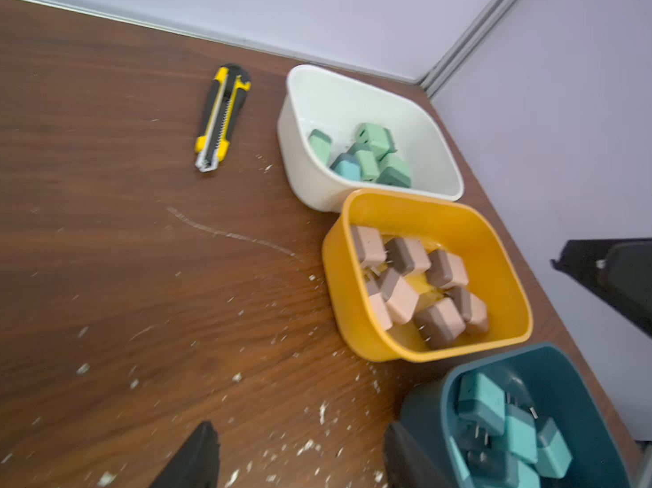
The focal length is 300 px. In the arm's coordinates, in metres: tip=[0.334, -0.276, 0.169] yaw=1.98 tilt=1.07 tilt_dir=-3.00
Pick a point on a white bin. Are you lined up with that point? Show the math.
White bin: at (329, 103)
Going straight down, the gripper lands at: (203, 440)
Gap right in the picture ≈ 0.101 m
Gap up in the picture ≈ 0.368 m
Picture right, in the arm's axes = (cos(yaw), sin(yaw)) = (cos(1.98), sin(1.98)) = (-0.398, 0.917)
Picture up, in the arm's axes = (-sin(yaw), cos(yaw)) = (-0.917, -0.398)
Move = gap right · picture right + gap up · picture up = 0.101 · (-0.398, 0.917) + 0.368 · (-0.917, -0.398) = (-0.378, -0.054) m
Goal = tip + move = (0.334, -0.276) + (-0.378, -0.054) = (-0.044, -0.330) m
Distance to move = √((-0.378)² + (-0.054)²) = 0.382 m
Lined up (within 0.02 m)? 0.382 ≥ 0.02, so no
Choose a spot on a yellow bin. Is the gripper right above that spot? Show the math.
Yellow bin: at (448, 225)
Going straight down, the gripper lands at: (203, 440)
Gap right in the picture ≈ 0.273 m
Gap up in the picture ≈ 0.233 m
Picture right, in the arm's axes = (cos(yaw), sin(yaw)) = (cos(1.98), sin(1.98)) = (-0.398, 0.917)
Picture up, in the arm's axes = (-sin(yaw), cos(yaw)) = (-0.917, -0.398)
Move = gap right · picture right + gap up · picture up = 0.273 · (-0.398, 0.917) + 0.233 · (-0.917, -0.398) = (-0.322, 0.158) m
Goal = tip + move = (0.334, -0.276) + (-0.322, 0.158) = (0.012, -0.118) m
Distance to move = √((-0.322)² + 0.158²) = 0.359 m
Lined up (within 0.02 m)? 0.359 ≥ 0.02, so no
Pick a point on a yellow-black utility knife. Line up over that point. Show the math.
Yellow-black utility knife: at (232, 83)
Going straight down, the gripper lands at: (203, 440)
Gap right in the picture ≈ -0.027 m, ignoring height (the point only appears right of the landing spot because of the viewpoint)
Gap up in the picture ≈ 0.348 m
Picture right, in the arm's axes = (cos(yaw), sin(yaw)) = (cos(1.98), sin(1.98)) = (-0.398, 0.917)
Picture up, in the arm's axes = (-sin(yaw), cos(yaw)) = (-0.917, -0.398)
Move = gap right · picture right + gap up · picture up = -0.027 · (-0.398, 0.917) + 0.348 · (-0.917, -0.398) = (-0.308, -0.163) m
Goal = tip + move = (0.334, -0.276) + (-0.308, -0.163) = (0.026, -0.439) m
Distance to move = √((-0.308)² + (-0.163)²) = 0.348 m
Lined up to begin with (within 0.02 m)? 0.348 ≥ 0.02, so no
